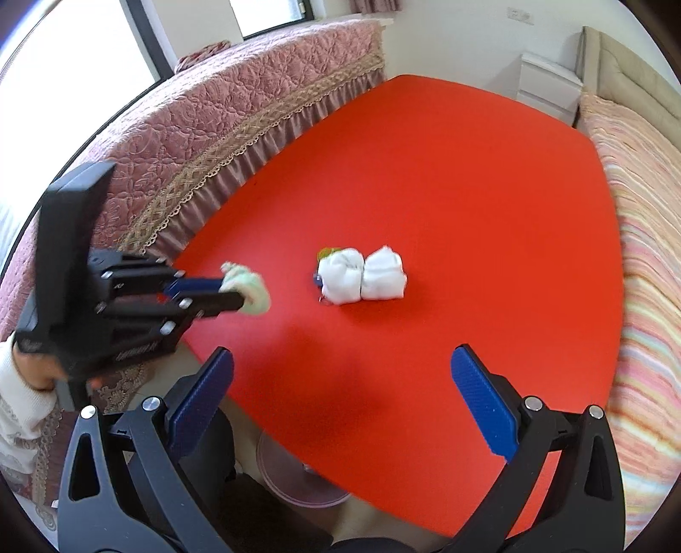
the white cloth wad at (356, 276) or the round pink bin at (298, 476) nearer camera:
white cloth wad
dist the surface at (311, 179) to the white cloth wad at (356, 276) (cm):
18.4
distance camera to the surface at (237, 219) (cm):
31.9
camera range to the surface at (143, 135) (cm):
22.5
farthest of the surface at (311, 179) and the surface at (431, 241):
surface at (311, 179)
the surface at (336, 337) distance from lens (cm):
22.0
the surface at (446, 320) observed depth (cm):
20.9
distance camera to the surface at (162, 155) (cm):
26.4
